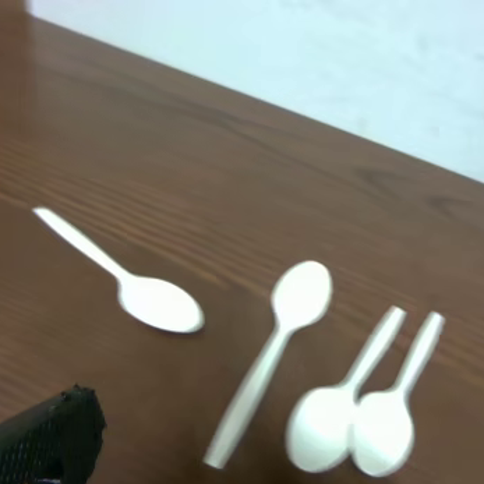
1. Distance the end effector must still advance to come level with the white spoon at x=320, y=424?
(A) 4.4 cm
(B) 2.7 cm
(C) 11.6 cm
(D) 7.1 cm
C
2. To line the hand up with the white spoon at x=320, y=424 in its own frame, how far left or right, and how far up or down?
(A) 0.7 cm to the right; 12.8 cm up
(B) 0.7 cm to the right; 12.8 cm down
B
